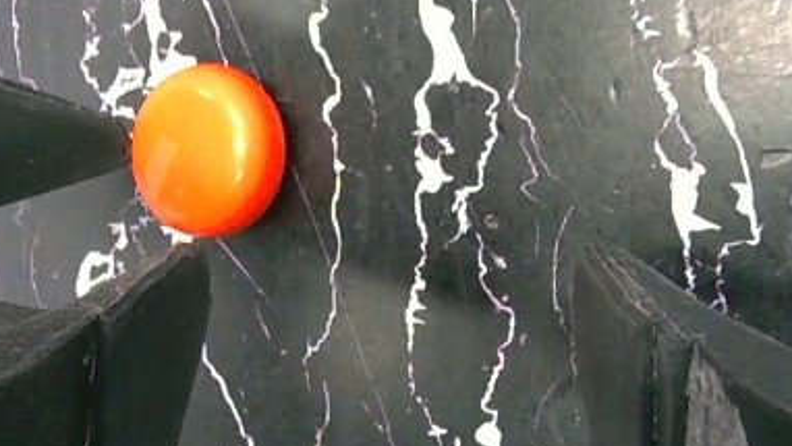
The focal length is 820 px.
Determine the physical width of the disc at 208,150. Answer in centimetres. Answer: 4.8 centimetres
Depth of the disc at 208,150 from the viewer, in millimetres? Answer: 221 millimetres
